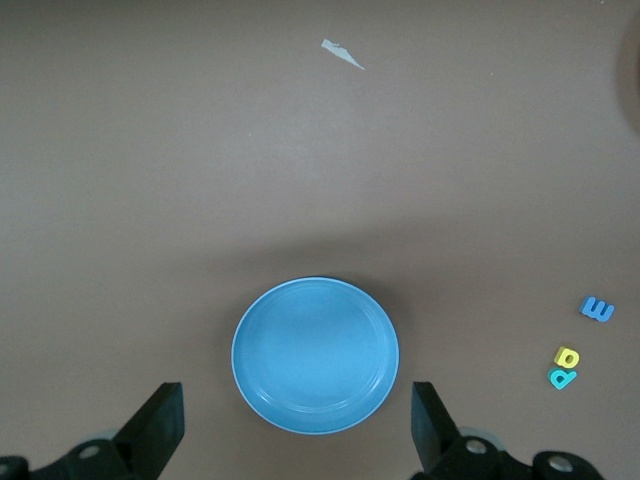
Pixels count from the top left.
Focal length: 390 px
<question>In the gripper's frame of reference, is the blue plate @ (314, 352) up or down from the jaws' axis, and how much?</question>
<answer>3.8 inches down</answer>
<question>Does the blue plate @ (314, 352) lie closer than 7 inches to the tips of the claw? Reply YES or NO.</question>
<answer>NO</answer>
